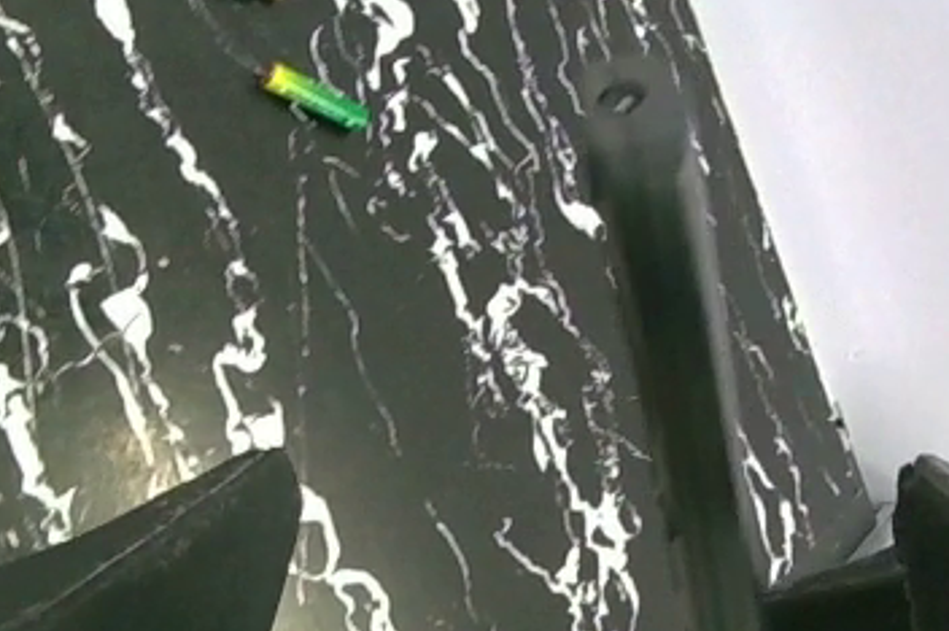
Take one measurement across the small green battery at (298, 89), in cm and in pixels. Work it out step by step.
Real size ≈ 4.6 cm
Edge pixels: (259, 71), (367, 121)
Size in the image = √((367 − 259)² + (121 − 71)²) = 119 px
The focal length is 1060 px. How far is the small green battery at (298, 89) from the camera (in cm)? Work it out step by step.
Depth = focal length × real size ÷ size in the image = 1060 × 4.6 ÷ 119 = 41.0 cm
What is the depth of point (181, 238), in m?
0.361
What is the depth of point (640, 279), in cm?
12.6
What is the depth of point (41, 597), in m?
0.091
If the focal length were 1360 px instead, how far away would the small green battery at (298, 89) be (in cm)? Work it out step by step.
Depth = focal length × real size ÷ size in the image = 1360 × 4.6 ÷ 119 = 52.6 cm
